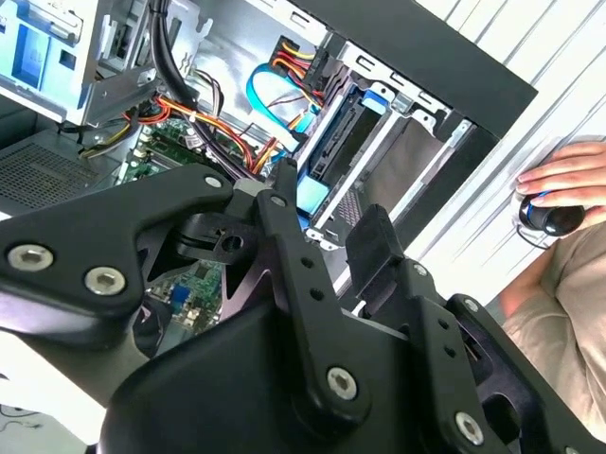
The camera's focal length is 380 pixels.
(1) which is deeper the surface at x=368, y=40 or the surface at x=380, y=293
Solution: The surface at x=368, y=40
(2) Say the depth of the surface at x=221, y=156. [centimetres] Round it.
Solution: 35 cm
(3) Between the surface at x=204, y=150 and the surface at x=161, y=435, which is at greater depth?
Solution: The surface at x=204, y=150
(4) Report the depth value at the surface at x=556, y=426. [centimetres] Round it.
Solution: 8 cm
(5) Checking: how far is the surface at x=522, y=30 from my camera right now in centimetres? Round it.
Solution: 37 cm
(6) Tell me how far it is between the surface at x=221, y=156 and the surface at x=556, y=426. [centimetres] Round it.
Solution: 32 cm
